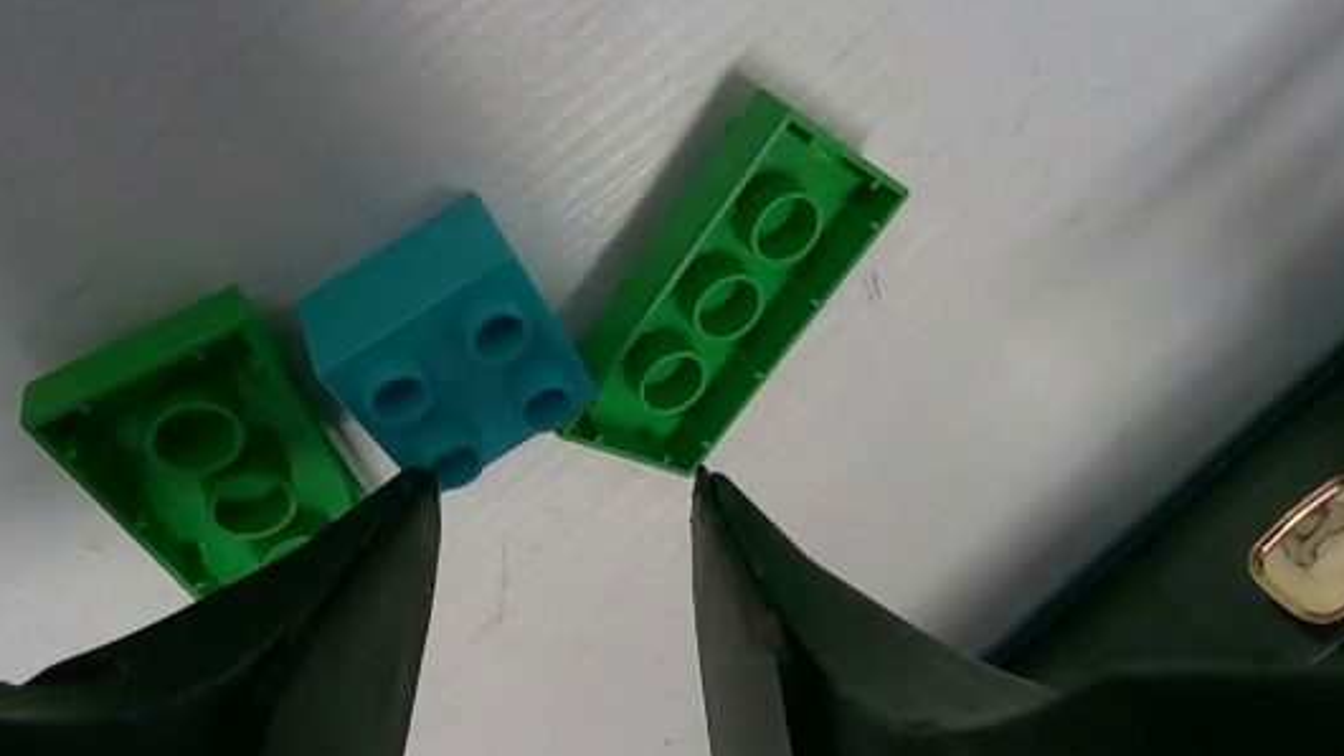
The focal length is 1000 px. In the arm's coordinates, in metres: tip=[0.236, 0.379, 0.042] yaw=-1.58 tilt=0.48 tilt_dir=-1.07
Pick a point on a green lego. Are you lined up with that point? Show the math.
Green lego: at (183, 424)
Where the gripper would land: (542, 452)
Error right in the picture ≈ -0.049 m
Error up in the picture ≈ 0.012 m
Picture right, in the arm's axes = (cos(yaw), sin(yaw)) = (cos(-1.58), sin(-1.58)) = (-0.009, -1.000)
Picture up, in the arm's axes = (-sin(yaw), cos(yaw)) = (1.000, -0.009)
Move = error right * picture right + error up * picture up = -0.049 * (-0.009, -1.000) + 0.012 * (1.000, -0.009) = (0.012, 0.049) m
New position = tip + move = (0.236, 0.379) + (0.012, 0.049) = (0.248, 0.428) m
Length of the move = sqrt(0.012^2 + 0.049^2) = 0.050 m
Lined up (within 0.02 m)? 0.050 >= 0.02, so no
